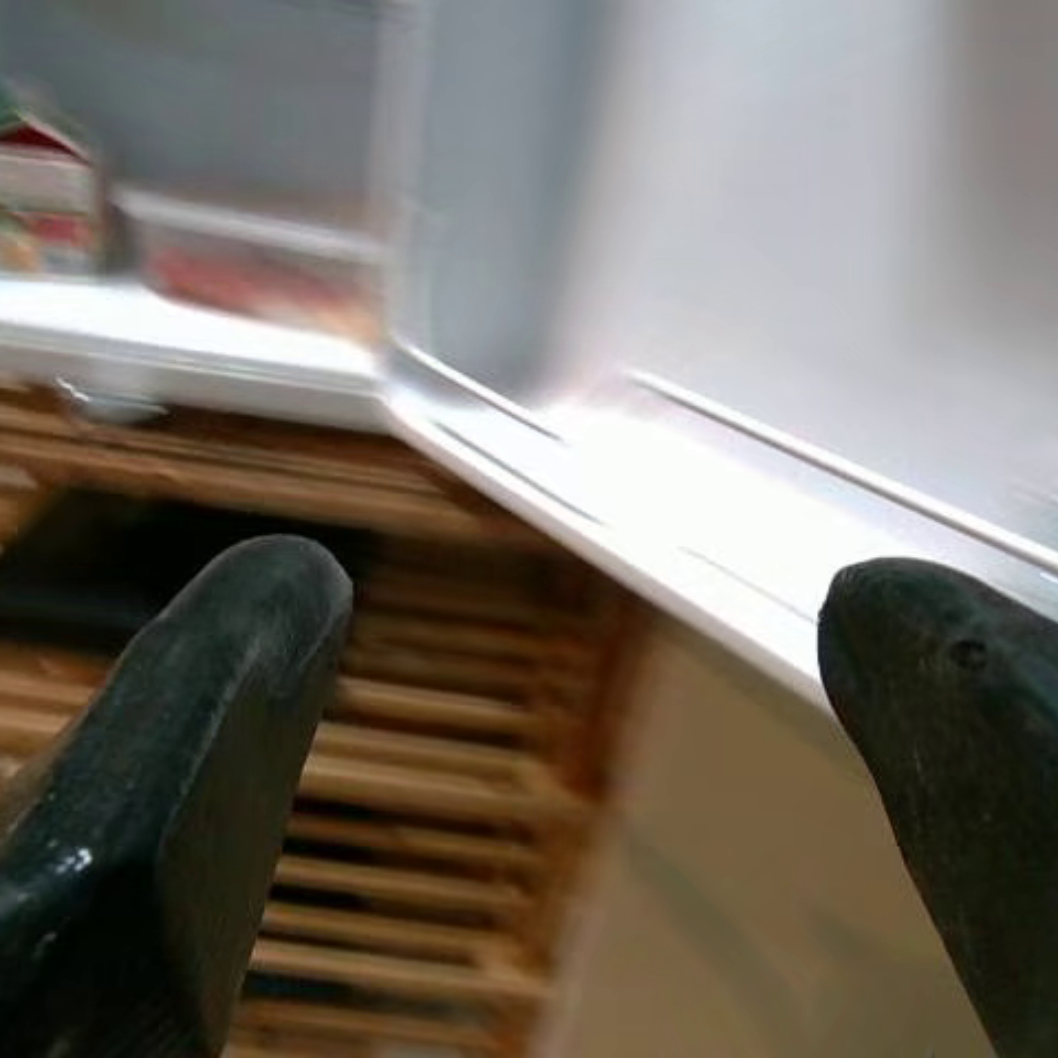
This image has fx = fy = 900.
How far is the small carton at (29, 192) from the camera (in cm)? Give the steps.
Real span ≈ 10.3 cm
Endpoints: (25, 90), (34, 275)
Apparent span = √((34 - 25)² + (275 - 90)²) = 185 px
Distance = focal length · real span / apparent span = 900 · 10.3 / 185 = 50.1 cm
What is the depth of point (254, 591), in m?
0.079
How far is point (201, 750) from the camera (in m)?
0.062
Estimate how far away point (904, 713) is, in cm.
8.4
